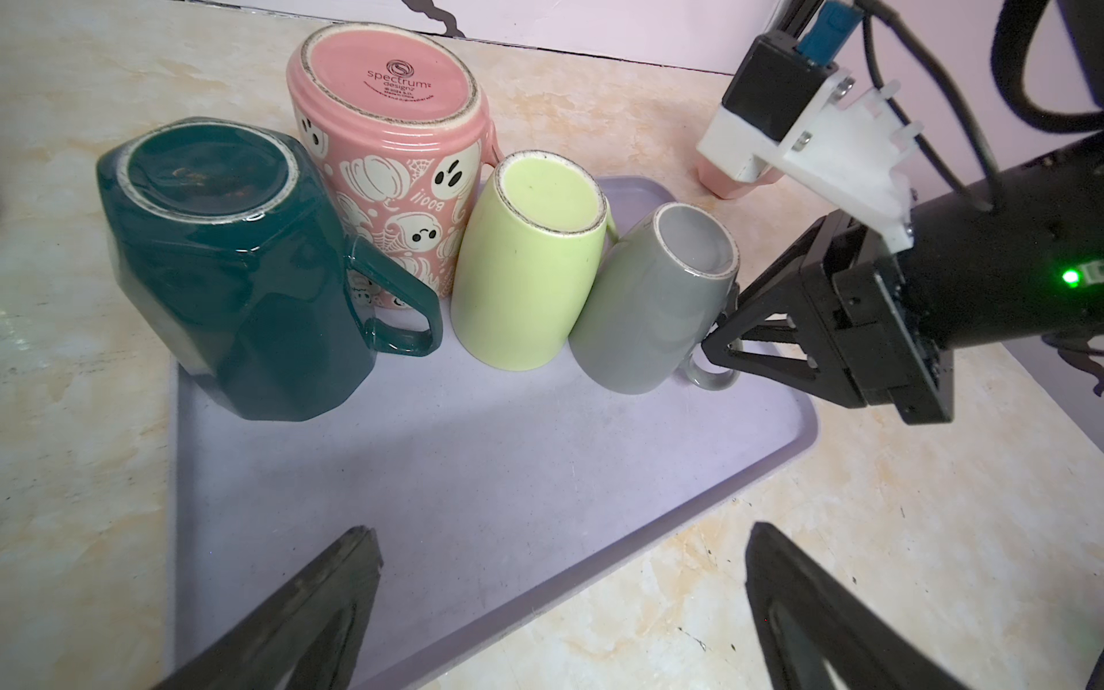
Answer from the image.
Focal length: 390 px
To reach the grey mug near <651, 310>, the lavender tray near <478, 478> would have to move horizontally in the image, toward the right.
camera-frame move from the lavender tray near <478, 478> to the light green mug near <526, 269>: 28 millimetres right, 102 millimetres up and 24 millimetres back
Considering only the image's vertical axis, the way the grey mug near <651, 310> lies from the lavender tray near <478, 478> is up.
